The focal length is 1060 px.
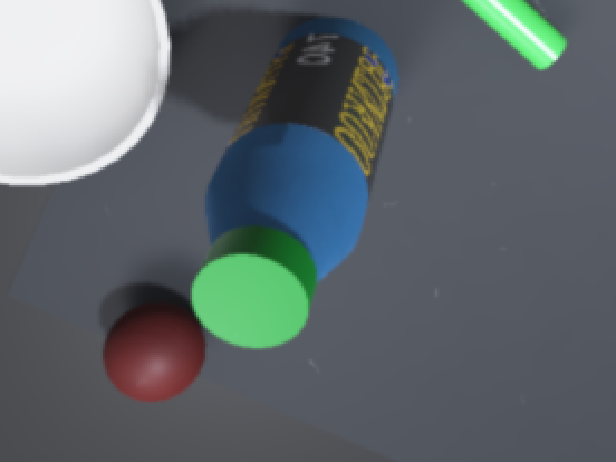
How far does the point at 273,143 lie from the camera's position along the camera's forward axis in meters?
0.305

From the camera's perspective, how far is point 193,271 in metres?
0.456

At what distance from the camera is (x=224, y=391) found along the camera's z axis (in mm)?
492

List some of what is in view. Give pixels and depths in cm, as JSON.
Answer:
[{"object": "ball", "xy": [155, 351], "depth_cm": 43.7}, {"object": "battery", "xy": [501, 7], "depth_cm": 35.1}]

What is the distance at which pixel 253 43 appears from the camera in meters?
0.392
